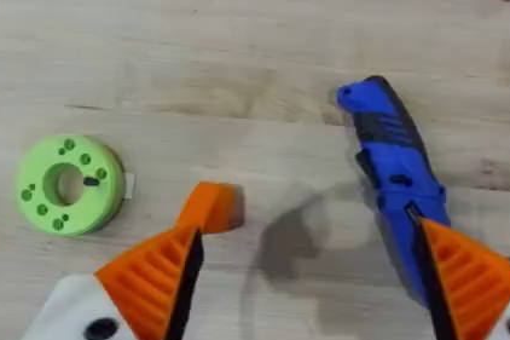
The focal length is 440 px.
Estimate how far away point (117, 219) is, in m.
0.398
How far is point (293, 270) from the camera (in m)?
0.390
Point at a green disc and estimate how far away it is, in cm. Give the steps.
Pixel: (69, 183)
Edges: (31, 223), (108, 146)
Span in pixels = sqrt((108 - 31)**2 + (223 - 146)**2) = 109 px
True span ~ 9.3 cm
Depth = focal length * true span / span in pixels = 440 * 9.3 / 109 = 37.5 cm
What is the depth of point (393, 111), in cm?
35.3
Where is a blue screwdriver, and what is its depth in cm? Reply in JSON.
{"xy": [393, 182], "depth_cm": 35.2}
